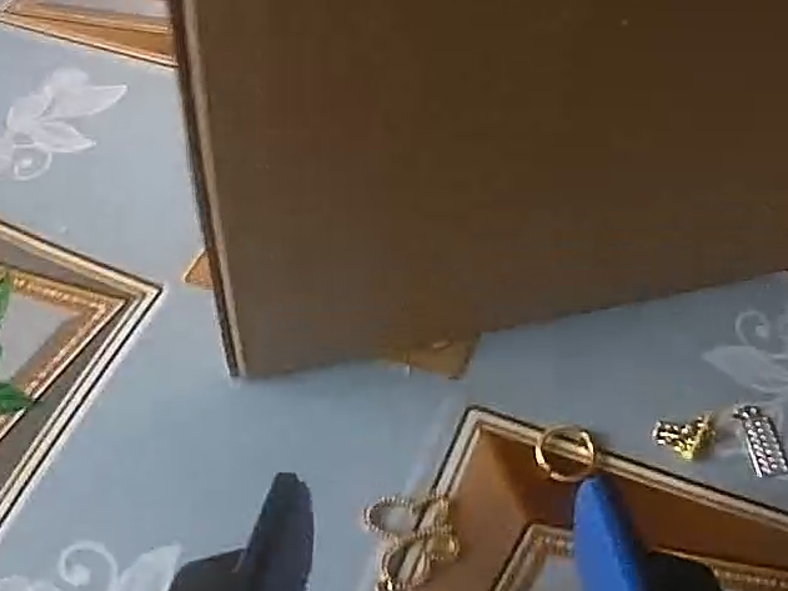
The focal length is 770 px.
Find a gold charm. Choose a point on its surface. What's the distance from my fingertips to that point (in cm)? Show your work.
Where the fingertips would meet: pixel (432, 515), depth ≈ 13.1 cm
Gold charm: pixel (416, 530), depth ≈ 14.1 cm
Forward = object depth - fingertip depth = 14.1 - 13.1 = 1.0 cm
Right of the fingertips ≈ -0.3 cm
Down from the fingertips ≈ 0.6 cm
Total distance = √(forward² + right² + down²) = √(1.0² + (-0.3)² + 0.6²) = 1.2 cm
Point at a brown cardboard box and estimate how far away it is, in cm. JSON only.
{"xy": [561, 0], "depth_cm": 9.7}
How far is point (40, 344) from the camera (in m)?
0.155
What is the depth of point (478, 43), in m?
0.100
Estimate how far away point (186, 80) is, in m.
0.093
